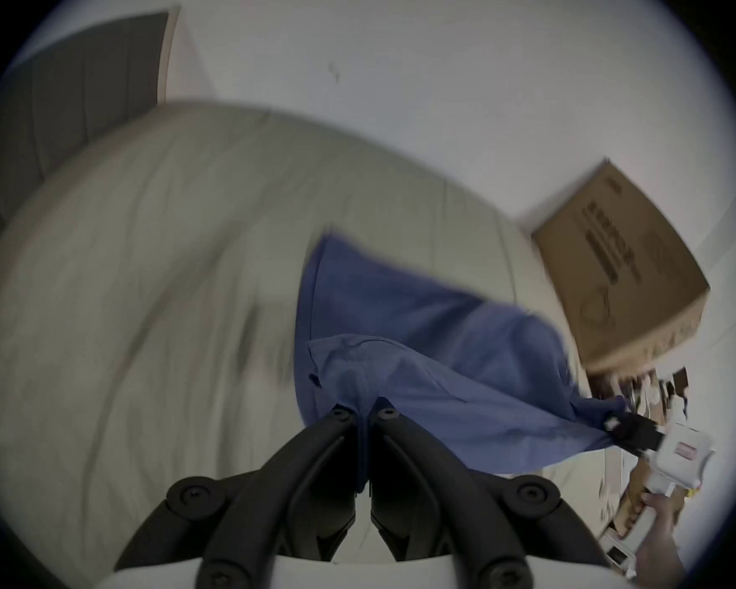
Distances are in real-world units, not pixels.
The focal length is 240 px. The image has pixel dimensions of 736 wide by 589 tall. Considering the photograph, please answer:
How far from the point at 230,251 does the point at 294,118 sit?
515mm

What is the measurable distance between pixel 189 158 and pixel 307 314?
36.6 cm

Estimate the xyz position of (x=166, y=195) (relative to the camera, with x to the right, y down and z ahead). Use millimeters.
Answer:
(-284, -144, 236)

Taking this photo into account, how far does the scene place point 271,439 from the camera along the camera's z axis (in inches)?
6.26

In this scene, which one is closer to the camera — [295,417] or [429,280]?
[295,417]

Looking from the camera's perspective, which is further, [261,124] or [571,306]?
[571,306]

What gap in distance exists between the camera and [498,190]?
72.9cm

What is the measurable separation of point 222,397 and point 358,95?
76.5 cm

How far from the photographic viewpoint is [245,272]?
0.232 metres

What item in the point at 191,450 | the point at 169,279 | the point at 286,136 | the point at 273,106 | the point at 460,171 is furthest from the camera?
the point at 460,171

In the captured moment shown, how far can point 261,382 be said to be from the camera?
0.596ft

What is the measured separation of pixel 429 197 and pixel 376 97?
0.361m

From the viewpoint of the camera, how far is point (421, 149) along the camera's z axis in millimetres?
657

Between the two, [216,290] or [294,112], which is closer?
[216,290]

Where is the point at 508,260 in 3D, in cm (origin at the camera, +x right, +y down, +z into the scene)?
(35.3, -8.7, 53.2)

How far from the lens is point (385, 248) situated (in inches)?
13.47

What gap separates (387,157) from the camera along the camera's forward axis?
22.09 inches

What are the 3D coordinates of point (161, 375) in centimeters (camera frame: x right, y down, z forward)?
(-17.6, 6.8, 14.3)

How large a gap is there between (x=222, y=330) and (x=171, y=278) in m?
0.086

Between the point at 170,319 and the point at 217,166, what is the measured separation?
27.9 cm

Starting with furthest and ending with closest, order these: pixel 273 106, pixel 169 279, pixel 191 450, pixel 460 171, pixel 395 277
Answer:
1. pixel 460 171
2. pixel 273 106
3. pixel 395 277
4. pixel 169 279
5. pixel 191 450

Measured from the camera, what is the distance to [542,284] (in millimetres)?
582

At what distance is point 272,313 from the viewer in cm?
22.0
